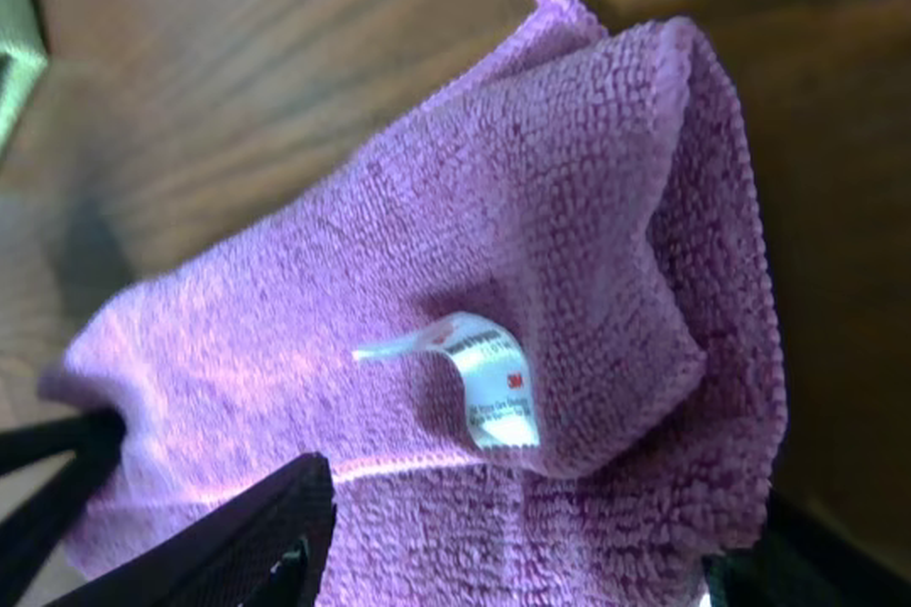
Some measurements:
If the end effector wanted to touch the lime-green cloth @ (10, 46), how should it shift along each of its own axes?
Left 0.237 m, up 0.073 m, forward 0.207 m
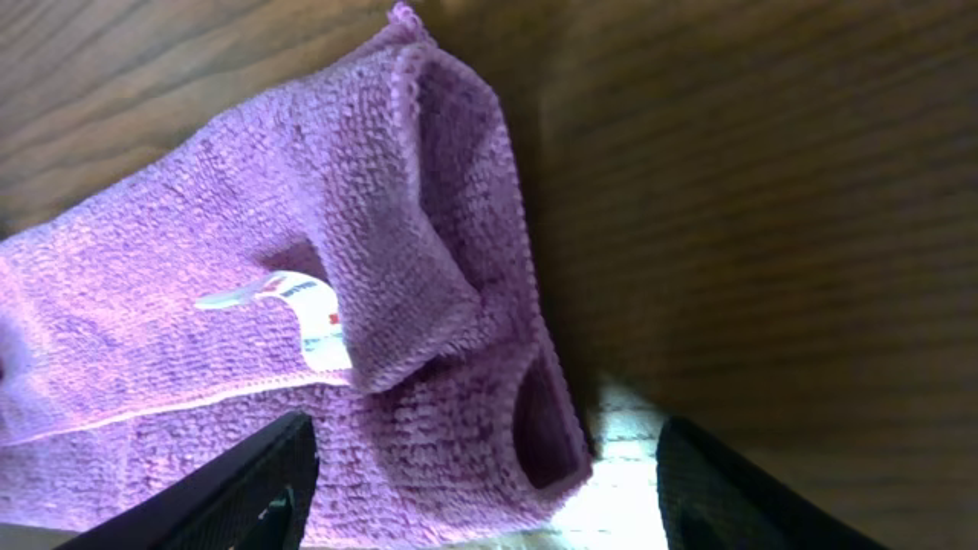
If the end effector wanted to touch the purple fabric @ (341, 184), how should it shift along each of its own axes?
Left 0.026 m, up 0.048 m, forward 0.016 m
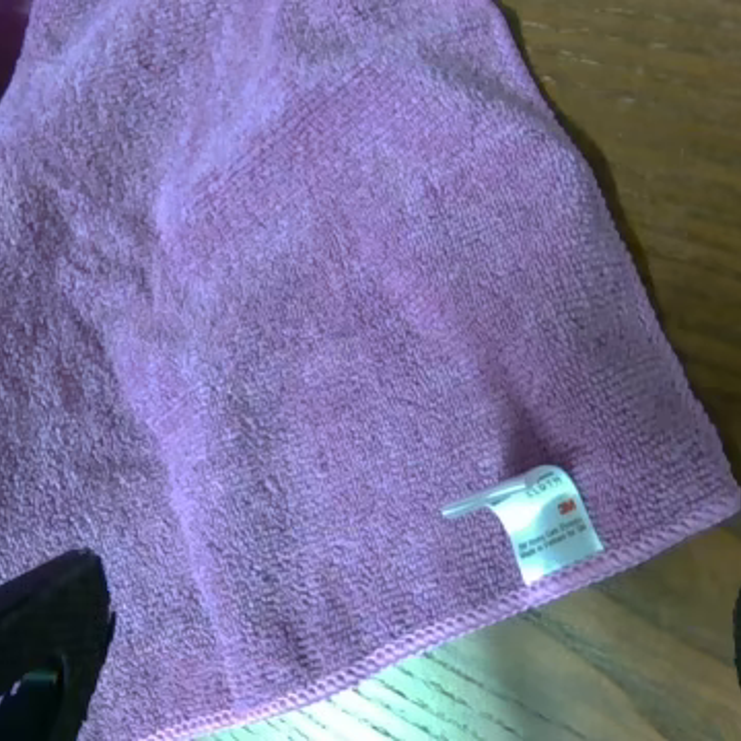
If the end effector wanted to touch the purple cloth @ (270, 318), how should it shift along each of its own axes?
Left 0.041 m, up 0.007 m, forward 0.101 m
